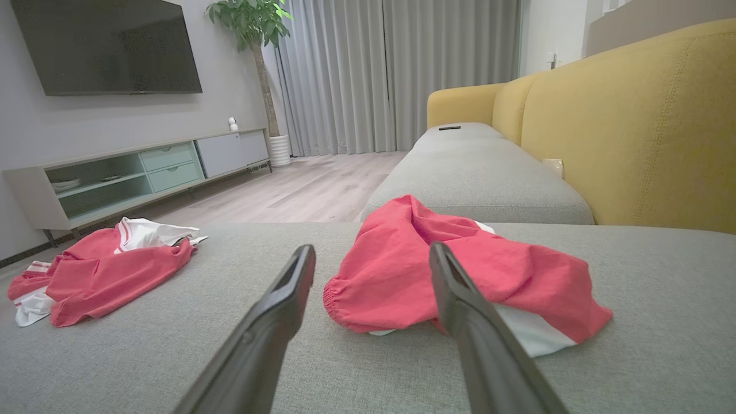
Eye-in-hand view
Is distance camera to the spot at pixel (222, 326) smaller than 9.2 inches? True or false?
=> false
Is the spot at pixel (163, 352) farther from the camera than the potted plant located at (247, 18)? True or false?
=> false
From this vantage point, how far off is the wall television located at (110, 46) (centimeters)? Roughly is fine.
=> Its depth is about 188 centimeters.
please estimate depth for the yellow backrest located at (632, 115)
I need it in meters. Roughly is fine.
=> 0.54 meters.
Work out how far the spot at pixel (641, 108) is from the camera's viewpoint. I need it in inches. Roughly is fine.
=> 20 inches, roughly.
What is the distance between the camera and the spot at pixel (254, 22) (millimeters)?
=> Roughly 2969 millimeters.
